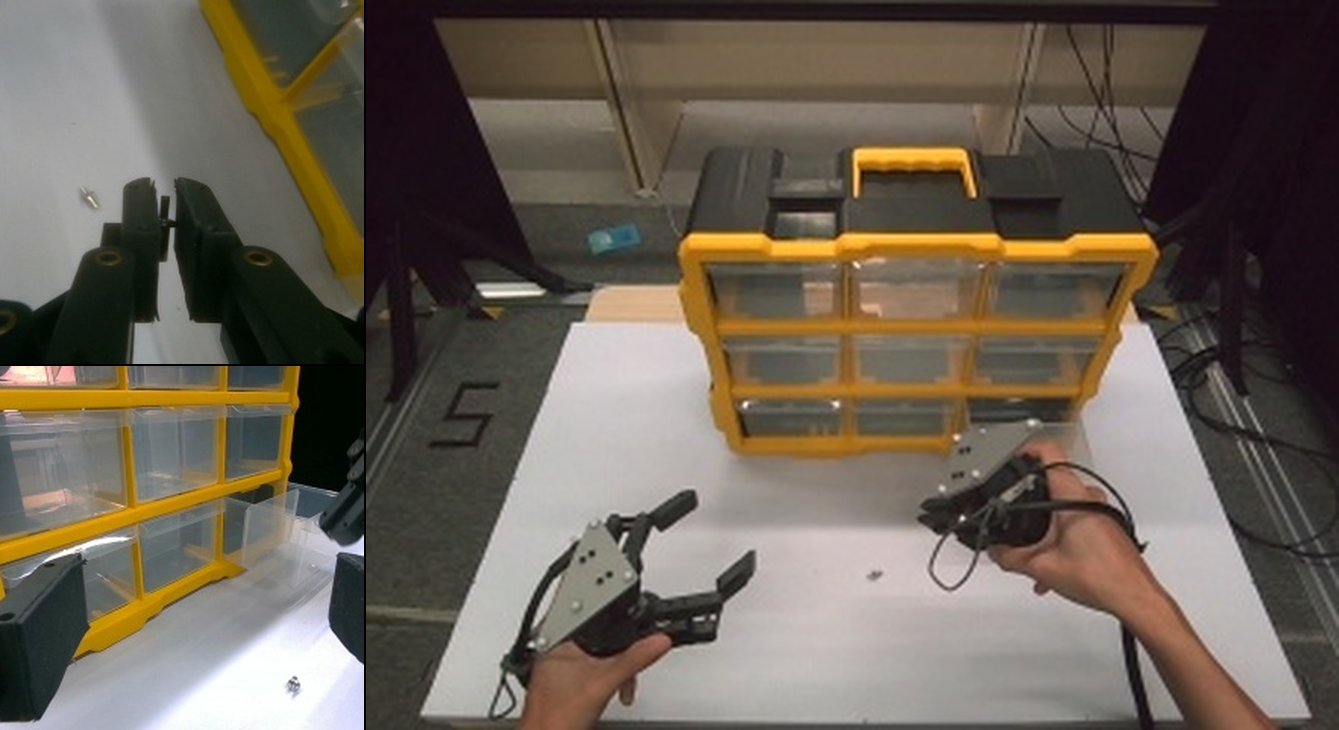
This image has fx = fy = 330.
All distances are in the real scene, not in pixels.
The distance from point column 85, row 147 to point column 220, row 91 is 0.121 metres.
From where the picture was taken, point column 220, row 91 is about 0.277 metres away.
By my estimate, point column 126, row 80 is 0.256 metres from the camera.
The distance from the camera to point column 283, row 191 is 0.257 metres.
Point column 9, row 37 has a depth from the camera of 0.241 metres.
